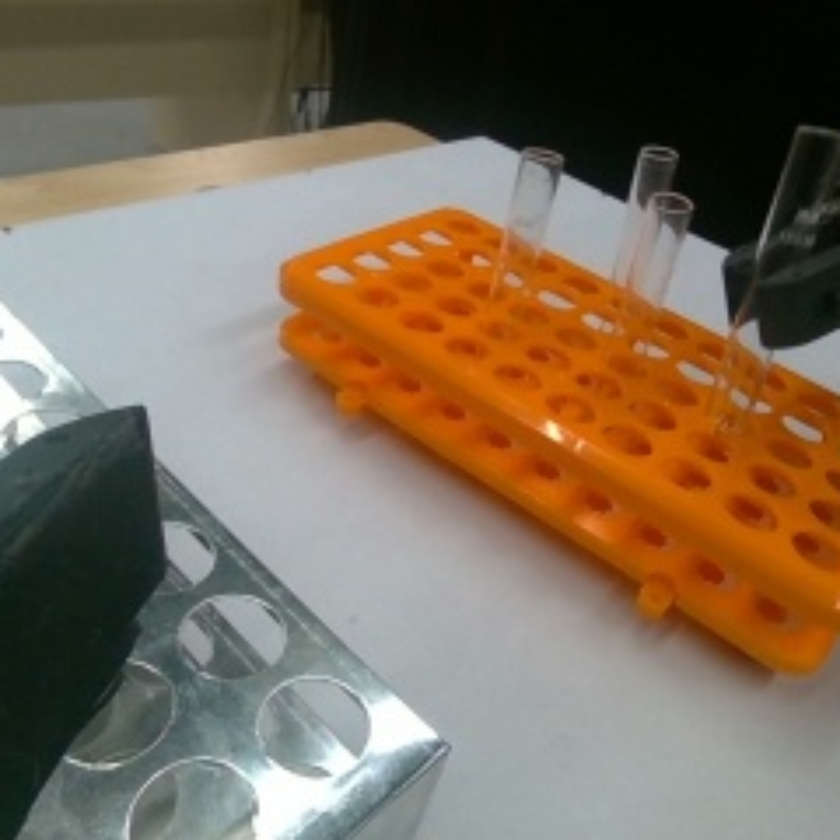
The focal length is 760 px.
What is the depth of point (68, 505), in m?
0.072
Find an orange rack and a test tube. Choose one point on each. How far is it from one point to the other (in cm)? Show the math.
Orange rack: at (747, 523), depth: about 24.5 cm
Test tube: at (820, 145), depth: about 21.5 cm
Offset across the image: about 11.2 cm
Depth offset = 24.5 - 21.5 = 3.0 cm
Distance = sqrt(offset across the image^2 + depth offset^2) = sqrt(11.2^2 + 3.0^2) = 11.6 cm
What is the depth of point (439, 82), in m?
1.418
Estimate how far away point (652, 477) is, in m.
0.243
